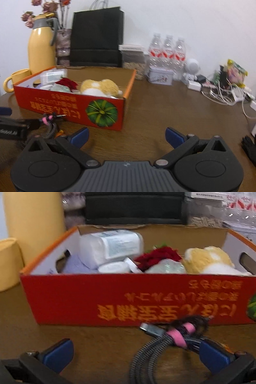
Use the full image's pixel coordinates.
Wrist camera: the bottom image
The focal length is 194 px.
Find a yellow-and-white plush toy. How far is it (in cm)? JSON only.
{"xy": [207, 261], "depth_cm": 25.3}
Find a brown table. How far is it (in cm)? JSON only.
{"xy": [7, 329], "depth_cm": 21.3}
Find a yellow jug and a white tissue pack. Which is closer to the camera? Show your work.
Yellow jug: pixel (33, 198), depth ~ 30.6 cm
White tissue pack: pixel (111, 245), depth ~ 25.3 cm
Compare the depths: 25.3 < 30.6
Closer: white tissue pack
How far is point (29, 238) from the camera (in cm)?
33.8
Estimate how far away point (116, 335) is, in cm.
20.9
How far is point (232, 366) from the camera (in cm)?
8.0
